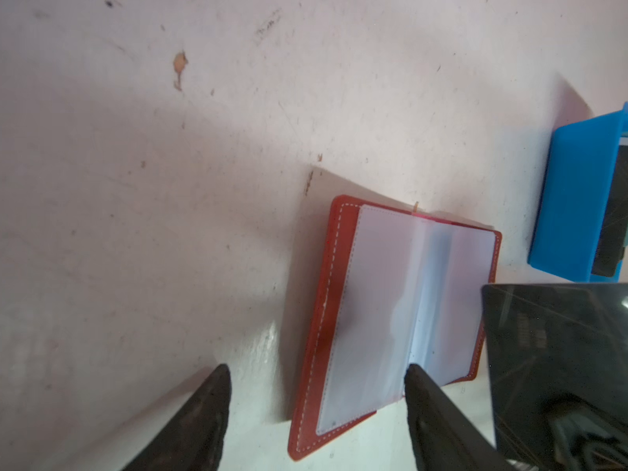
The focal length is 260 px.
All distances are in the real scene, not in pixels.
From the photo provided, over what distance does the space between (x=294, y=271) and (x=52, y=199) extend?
0.079 metres

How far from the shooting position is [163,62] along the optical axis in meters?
0.079

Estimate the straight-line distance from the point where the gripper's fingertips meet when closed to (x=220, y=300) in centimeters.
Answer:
4.5

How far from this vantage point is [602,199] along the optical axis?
191mm

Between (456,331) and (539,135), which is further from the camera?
(539,135)

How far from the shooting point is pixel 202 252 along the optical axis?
0.093m

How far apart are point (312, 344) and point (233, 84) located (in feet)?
0.312

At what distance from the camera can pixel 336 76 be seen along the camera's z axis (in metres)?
0.107

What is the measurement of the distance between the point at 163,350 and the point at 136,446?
3.2cm

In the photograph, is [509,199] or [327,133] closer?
[327,133]

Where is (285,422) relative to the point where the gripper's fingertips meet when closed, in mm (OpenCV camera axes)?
(-14, 31, 28)

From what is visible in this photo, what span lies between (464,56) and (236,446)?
21.5 centimetres

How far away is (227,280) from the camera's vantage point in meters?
0.099

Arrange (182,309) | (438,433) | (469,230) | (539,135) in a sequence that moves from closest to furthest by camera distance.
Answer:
(438,433) < (182,309) < (469,230) < (539,135)

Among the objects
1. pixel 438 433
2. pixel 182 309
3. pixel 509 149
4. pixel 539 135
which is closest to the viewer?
pixel 438 433

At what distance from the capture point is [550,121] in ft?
0.694

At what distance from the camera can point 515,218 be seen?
0.205 metres

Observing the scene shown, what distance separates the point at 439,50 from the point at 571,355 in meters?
0.148

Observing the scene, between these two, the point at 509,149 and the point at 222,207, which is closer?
the point at 222,207

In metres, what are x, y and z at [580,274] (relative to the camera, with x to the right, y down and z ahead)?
(0.208, 0.028, 0.202)

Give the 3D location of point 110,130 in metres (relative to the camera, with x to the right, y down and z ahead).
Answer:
(-0.058, -0.028, 0.076)

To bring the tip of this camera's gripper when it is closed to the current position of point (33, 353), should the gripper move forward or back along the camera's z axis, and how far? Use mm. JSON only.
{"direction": "back", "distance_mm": 19}

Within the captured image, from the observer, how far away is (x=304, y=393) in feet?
0.356

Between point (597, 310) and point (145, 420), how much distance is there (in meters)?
0.180

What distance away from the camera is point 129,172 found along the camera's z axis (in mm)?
79

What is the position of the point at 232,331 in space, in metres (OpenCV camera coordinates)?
(-0.032, 0.035, 0.104)

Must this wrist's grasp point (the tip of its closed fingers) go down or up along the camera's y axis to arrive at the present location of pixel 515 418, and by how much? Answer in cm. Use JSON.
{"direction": "down", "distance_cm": 3.2}
